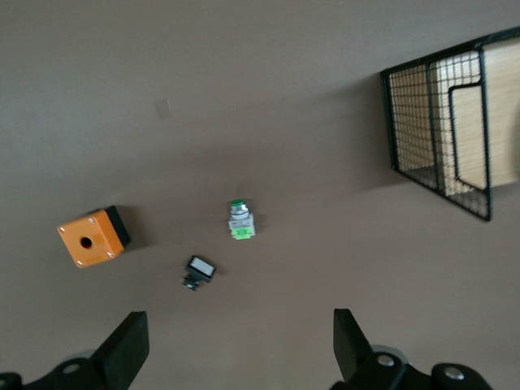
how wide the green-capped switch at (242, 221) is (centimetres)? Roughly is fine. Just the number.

4

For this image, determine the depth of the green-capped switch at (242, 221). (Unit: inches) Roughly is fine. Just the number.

21

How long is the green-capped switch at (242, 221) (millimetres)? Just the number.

69

